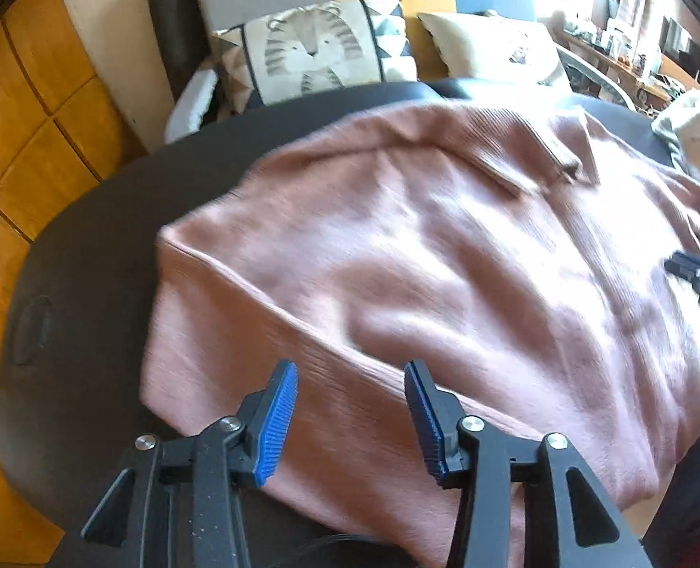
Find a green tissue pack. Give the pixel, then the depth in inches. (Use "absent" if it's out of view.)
absent
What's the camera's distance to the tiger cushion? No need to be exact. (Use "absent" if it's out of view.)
23 inches.
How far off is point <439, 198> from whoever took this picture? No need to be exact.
9 inches.
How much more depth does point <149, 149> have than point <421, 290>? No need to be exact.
33 inches.
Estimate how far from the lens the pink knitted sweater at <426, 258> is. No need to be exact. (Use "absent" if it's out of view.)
8 inches.
